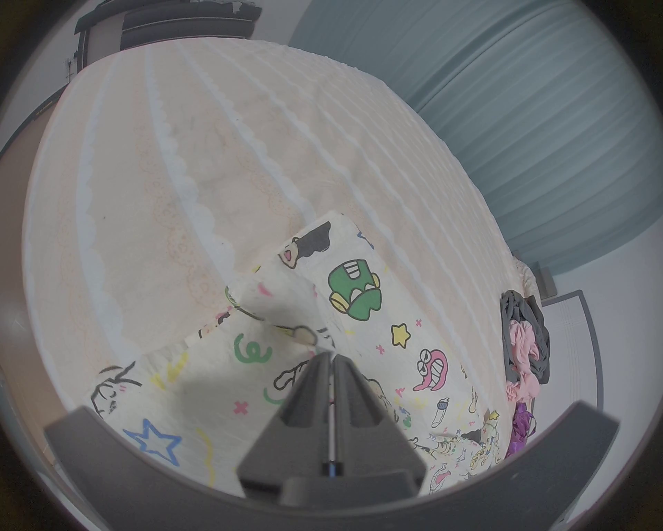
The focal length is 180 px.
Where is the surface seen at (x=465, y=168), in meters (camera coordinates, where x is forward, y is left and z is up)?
(1.028, -0.988, 0.713)

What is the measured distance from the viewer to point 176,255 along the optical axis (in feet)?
0.285

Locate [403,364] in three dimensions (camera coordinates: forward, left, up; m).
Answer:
(0.129, -0.059, -0.081)

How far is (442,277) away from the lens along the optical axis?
22.8 cm

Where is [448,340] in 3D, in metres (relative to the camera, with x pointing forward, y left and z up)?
(0.187, -0.145, -0.092)

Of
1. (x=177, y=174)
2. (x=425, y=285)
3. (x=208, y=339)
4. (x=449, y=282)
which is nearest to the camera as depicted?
(x=208, y=339)

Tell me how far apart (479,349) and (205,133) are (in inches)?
18.25

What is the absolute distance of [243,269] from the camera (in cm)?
10.7

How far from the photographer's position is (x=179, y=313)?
0.079 metres

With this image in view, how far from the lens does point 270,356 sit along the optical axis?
0.285 feet

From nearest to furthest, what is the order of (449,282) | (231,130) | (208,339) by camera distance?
(208,339) → (231,130) → (449,282)

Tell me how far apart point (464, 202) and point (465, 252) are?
0.929 ft

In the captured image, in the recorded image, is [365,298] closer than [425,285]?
Yes

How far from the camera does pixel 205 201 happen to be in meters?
0.107

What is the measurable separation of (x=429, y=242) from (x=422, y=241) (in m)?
0.019

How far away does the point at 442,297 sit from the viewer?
0.683 feet

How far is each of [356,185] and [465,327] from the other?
253 millimetres

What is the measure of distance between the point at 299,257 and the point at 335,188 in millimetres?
97

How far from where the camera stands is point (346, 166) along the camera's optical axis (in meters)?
0.202

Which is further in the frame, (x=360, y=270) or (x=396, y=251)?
(x=396, y=251)

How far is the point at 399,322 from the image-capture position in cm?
14.0

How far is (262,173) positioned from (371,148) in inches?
8.07

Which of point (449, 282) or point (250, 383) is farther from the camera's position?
point (449, 282)
